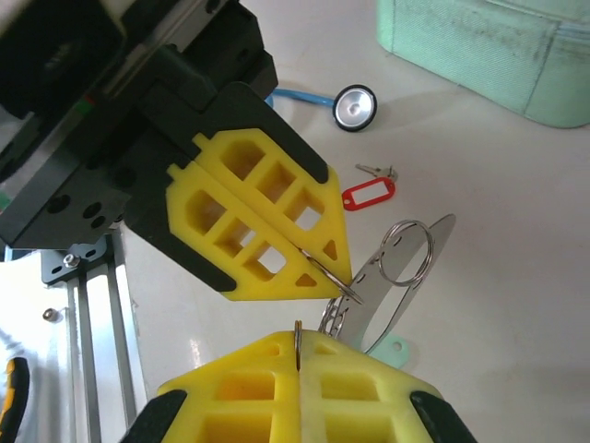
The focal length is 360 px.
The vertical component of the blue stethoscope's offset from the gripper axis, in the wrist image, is 13 mm up.
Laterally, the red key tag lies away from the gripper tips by 71 mm to the right.
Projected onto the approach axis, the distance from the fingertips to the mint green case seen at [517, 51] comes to 253 mm.
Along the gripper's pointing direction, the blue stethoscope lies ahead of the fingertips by 303 mm.
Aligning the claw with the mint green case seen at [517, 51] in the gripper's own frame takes 177 mm to the right and 65 mm up.
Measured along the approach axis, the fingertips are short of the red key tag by 226 mm.
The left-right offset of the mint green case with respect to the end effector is 177 mm to the right.
